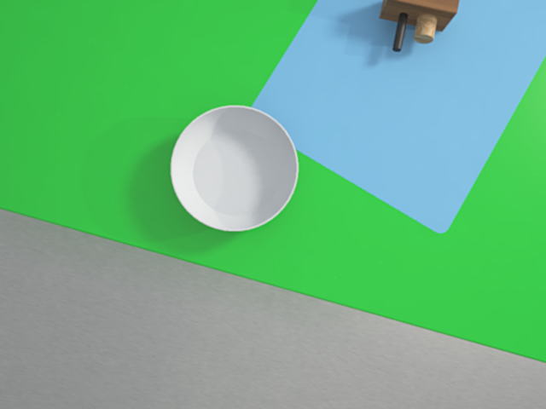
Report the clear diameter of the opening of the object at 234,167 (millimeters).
around 144 mm
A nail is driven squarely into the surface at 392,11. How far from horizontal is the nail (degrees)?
around 0°
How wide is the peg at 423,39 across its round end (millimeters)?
around 24 mm
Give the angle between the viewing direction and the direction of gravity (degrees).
around 6°
